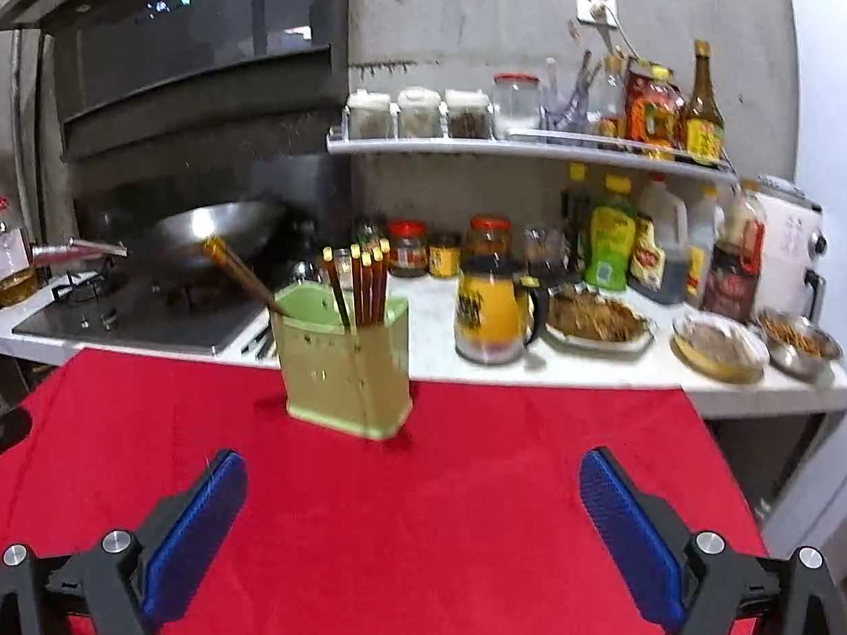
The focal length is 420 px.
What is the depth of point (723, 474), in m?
0.349
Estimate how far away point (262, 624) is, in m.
0.248
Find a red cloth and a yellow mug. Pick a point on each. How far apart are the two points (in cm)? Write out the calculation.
Red cloth: at (426, 591), depth ≈ 28.3 cm
Yellow mug: at (494, 287), depth ≈ 51.9 cm
Difference in the image plane ≈ 27.6 cm
Depth difference = 51.9 − 28.3 = 23.6 cm
Distance = √(difference in the image plane² + depth difference²) = √(27.6² + 23.6²) = 36.3 cm
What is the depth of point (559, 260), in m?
0.805
